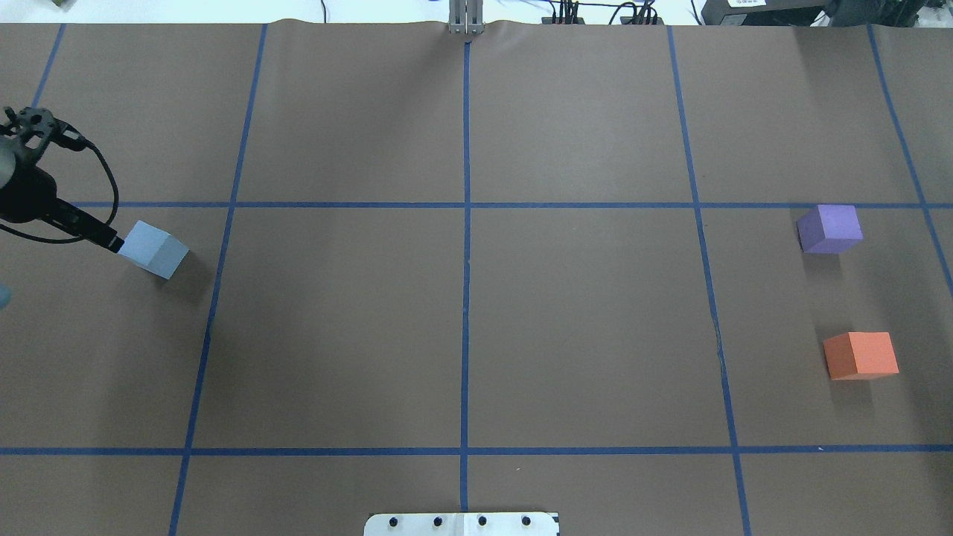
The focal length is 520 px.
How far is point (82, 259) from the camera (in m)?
0.86
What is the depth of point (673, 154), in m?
0.94
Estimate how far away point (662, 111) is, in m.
0.98
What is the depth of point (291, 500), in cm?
73.2
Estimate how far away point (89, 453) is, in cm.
74.4
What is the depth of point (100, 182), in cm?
90.3
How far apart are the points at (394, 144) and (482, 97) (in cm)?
19.3
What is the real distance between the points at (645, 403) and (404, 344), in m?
0.38
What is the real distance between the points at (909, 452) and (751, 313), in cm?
28.8
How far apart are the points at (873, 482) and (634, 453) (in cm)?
34.5
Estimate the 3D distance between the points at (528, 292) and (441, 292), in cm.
14.1
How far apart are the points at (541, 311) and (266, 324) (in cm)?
43.5
